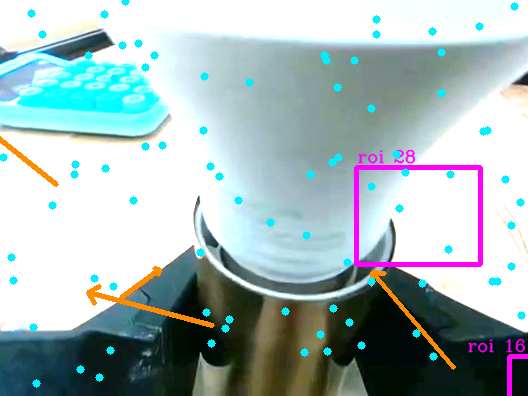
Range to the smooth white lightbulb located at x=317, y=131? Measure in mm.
48 mm
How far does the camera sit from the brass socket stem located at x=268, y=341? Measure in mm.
74 mm
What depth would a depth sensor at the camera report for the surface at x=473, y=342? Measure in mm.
54 mm
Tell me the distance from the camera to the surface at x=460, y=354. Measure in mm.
56 mm
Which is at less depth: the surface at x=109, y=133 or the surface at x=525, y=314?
The surface at x=525, y=314
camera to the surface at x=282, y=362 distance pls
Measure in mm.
77 mm
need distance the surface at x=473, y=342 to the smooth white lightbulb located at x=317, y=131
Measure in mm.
39 mm
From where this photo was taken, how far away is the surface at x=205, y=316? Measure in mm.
81 mm
